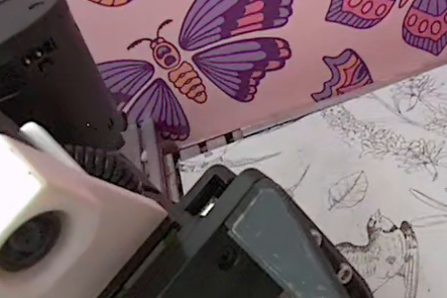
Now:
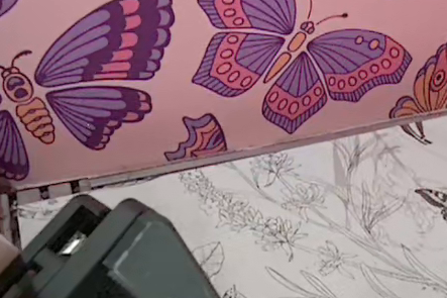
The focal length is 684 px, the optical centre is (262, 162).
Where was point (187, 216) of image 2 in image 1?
[330, 151]
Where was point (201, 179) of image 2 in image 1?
[343, 113]
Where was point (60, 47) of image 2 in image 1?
[196, 11]
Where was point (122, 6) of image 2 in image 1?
out of view
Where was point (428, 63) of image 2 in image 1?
out of view
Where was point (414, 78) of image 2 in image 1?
out of view
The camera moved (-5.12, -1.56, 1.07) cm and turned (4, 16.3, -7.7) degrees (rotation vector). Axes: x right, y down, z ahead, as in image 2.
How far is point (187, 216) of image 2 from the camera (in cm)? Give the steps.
Same point in image 1: (330, 151)
Lens distortion: small
With the camera's turn undone = (330, 151) rotated by (-4, -16.3, 7.7) degrees = (132, 195)
Parallax in x = 132 - 187 = -55 px
Pixels from centre = 132 - 262 = -130 px
Depth = (focal length · move right - pixels from centre · move ahead) / parallax = (684 · (-5.12) - (-130) · 1.07) / (-55) = (-3502.08 - (-139.1)) / (-55) = -3362.98 / (-55) = 61.1 cm
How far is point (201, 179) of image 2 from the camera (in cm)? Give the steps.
Same point in image 1: (343, 113)
Lens distortion: small
With the camera's turn undone = (343, 113) rotated by (-4, -16.3, 7.7) degrees = (150, 159)
Parallax in x = 150 - 201 = -51 px
Pixels from centre = 150 - 262 = -112 px
Depth = (focal length · move right - pixels from centre · move ahead) / parallax = (684 · (-5.12) - (-112) · 1.07) / (-51) = (-3502.08 - (-119.84)) / (-51) = -3382.24 / (-51) = 66.3 cm
